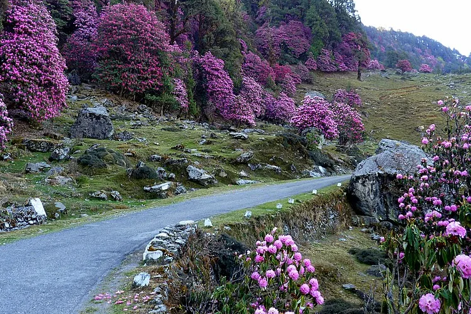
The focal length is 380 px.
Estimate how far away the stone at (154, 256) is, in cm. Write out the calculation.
Endpoints: (142, 256), (163, 255)
Actual size ≈ 36.6 cm
Size in the image = √((163 − 142)² + (256 − 255)²) = 21 px
Distance from the camera = focal length × actual size ÷ size in the image = 380 × 36.6 ÷ 21 = 662.3 cm
